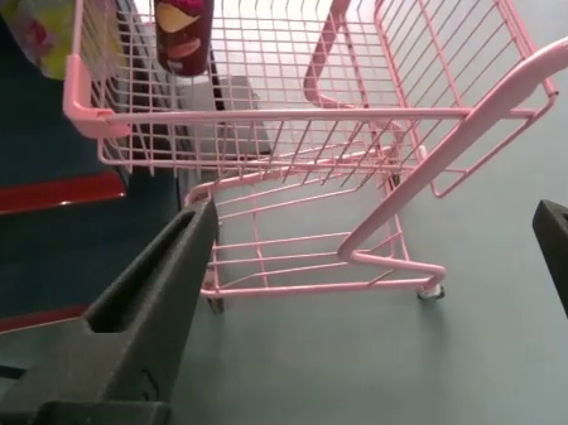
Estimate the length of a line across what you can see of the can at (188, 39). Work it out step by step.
Physical size ≈ 6.2 cm
Endpoints: (157, 39), (210, 39)
Size in pixels = 210 - 157 = 53 px
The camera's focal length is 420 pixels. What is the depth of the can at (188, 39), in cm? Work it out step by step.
Depth = focal length * physical size / size in pixels = 420 * 6.2 / 53 = 49.1 cm
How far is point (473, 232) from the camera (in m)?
1.242
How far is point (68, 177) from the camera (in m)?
0.576
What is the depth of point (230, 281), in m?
1.042
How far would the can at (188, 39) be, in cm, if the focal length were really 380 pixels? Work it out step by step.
Depth = focal length * physical size / size in pixels = 380 * 6.2 / 53 = 44.5 cm
